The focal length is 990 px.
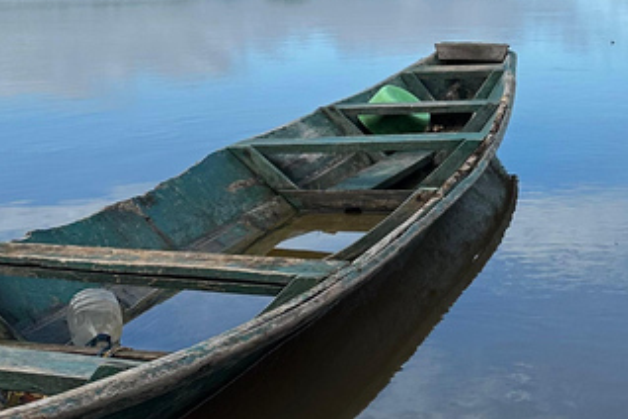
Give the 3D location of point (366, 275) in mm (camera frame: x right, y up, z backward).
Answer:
(287, -349, -5360)

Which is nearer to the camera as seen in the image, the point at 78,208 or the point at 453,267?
the point at 453,267

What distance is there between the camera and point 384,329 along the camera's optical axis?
6503 millimetres

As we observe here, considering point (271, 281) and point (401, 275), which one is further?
point (401, 275)

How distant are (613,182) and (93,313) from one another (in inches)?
246

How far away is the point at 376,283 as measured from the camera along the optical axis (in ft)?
21.5

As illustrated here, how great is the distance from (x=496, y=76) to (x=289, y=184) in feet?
15.5

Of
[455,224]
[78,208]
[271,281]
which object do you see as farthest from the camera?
[78,208]

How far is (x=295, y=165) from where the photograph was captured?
9.42m

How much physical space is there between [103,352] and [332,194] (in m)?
3.80

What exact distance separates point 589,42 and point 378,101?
13616 mm

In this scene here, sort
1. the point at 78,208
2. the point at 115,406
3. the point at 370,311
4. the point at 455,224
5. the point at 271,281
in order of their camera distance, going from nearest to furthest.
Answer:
the point at 115,406, the point at 271,281, the point at 370,311, the point at 455,224, the point at 78,208

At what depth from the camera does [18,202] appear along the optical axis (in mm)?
10306

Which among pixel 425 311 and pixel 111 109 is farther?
pixel 111 109

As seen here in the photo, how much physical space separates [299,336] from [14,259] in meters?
1.61

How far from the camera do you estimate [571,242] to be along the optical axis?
8.09m

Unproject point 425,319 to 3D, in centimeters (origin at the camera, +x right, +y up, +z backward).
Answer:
(76, -73, -672)

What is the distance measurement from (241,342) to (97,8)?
38.5m

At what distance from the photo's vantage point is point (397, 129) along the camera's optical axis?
11221 millimetres

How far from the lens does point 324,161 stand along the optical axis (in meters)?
9.83

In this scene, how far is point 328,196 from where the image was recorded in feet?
28.4

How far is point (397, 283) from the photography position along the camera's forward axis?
6.95 metres

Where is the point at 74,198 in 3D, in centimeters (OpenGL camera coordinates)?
(-239, 14, -1039)
